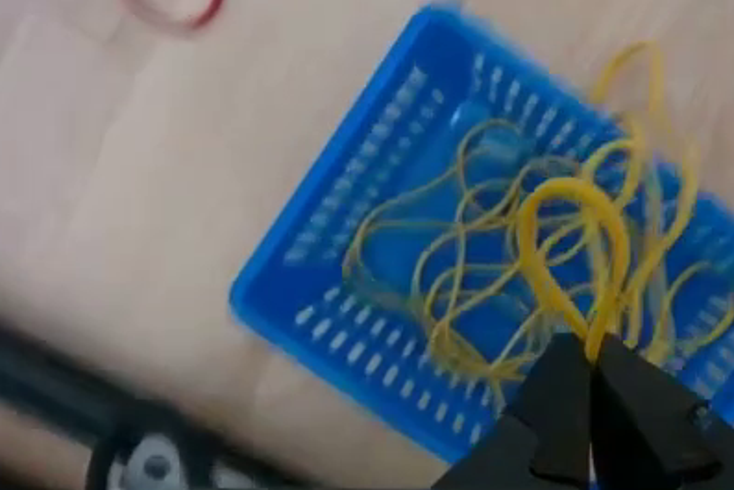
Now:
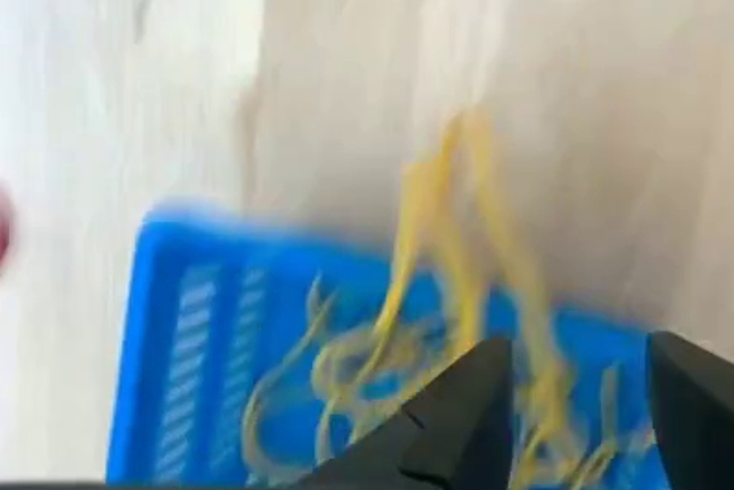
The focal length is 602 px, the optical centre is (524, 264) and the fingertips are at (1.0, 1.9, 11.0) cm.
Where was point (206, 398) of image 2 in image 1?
[349, 197]
